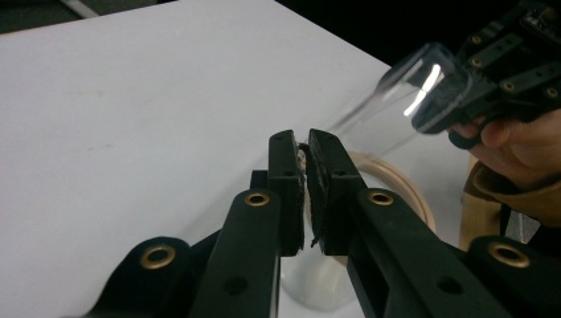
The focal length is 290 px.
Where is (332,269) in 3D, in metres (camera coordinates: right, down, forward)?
(0.044, 0.092, 0.240)

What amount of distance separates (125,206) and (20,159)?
8.6 centimetres

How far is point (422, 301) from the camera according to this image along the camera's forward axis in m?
0.043

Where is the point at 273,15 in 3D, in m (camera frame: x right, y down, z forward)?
(-0.014, -0.273, 0.544)

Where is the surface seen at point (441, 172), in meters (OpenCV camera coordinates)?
(0.211, 0.018, 0.376)

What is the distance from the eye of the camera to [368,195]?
0.244 feet

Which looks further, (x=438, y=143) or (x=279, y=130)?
(x=438, y=143)

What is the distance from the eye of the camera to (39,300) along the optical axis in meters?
0.168

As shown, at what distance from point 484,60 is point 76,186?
0.294 m

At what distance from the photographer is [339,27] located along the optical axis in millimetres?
658

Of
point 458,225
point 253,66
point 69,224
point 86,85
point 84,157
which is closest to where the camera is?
point 69,224

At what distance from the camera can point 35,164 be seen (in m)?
0.218

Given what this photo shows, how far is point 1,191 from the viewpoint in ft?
0.652

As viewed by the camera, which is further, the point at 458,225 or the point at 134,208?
the point at 458,225

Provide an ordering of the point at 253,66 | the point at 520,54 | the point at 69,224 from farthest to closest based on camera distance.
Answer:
1. the point at 253,66
2. the point at 69,224
3. the point at 520,54

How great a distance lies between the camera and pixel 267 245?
5.9cm

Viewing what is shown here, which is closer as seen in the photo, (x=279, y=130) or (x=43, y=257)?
(x=43, y=257)

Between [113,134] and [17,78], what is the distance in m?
0.107

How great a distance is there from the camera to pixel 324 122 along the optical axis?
369mm

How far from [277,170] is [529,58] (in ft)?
0.623

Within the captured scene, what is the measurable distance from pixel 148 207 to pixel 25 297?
0.085m

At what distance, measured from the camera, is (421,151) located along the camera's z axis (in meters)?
0.394

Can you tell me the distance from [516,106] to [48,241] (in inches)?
11.72
